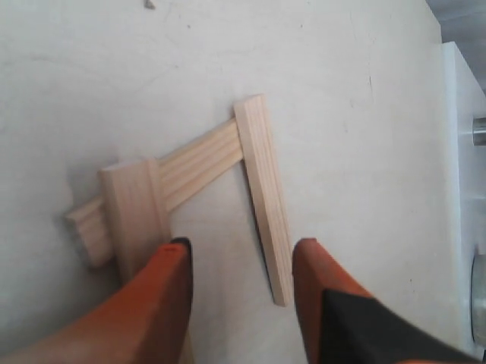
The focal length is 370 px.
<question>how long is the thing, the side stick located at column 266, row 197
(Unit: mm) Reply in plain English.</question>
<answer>It comes to about 108 millimetres.</answer>
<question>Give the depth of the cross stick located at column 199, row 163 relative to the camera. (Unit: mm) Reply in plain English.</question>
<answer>About 157 millimetres from the camera.</answer>
